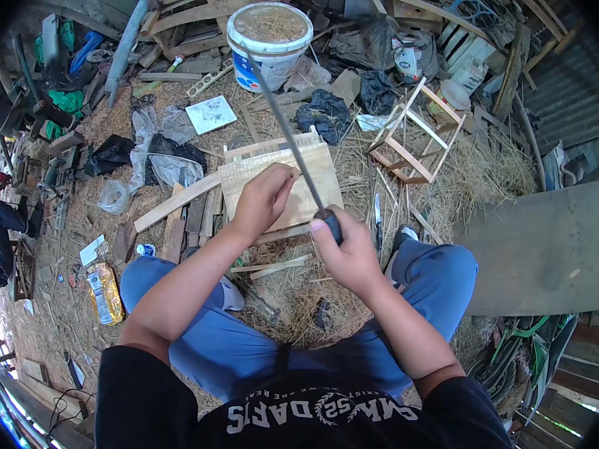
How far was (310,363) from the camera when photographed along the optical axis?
1.393 feet

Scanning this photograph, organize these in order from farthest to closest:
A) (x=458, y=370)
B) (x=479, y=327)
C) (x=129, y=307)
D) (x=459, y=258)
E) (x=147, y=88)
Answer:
1. (x=479, y=327)
2. (x=147, y=88)
3. (x=459, y=258)
4. (x=129, y=307)
5. (x=458, y=370)

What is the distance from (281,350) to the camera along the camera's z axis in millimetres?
462

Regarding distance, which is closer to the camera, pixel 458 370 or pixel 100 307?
pixel 458 370

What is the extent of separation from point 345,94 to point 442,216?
2.260ft

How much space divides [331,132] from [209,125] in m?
0.496

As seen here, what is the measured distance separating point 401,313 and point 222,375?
0.346m

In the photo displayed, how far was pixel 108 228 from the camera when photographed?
0.764m

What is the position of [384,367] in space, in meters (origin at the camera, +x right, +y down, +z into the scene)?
(0.175, 0.293, 0.383)

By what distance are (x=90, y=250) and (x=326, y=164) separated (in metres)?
1.096

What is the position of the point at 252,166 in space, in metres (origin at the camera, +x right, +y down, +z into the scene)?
(-0.117, -0.145, 0.557)

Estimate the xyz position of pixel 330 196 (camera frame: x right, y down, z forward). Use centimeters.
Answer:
(7.8, -6.9, 56.8)

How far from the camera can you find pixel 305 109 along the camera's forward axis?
2.780 feet

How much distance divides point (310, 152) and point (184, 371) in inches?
22.84

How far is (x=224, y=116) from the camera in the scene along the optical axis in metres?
0.849

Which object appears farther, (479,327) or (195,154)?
(479,327)

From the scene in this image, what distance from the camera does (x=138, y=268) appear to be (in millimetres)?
349

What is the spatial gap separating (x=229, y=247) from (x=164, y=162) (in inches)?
26.44

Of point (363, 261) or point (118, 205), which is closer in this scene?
point (363, 261)

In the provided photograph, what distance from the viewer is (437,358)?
28.6 centimetres

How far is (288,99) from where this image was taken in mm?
857

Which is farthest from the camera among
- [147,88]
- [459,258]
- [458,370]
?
[147,88]

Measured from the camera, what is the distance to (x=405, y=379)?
1.215ft
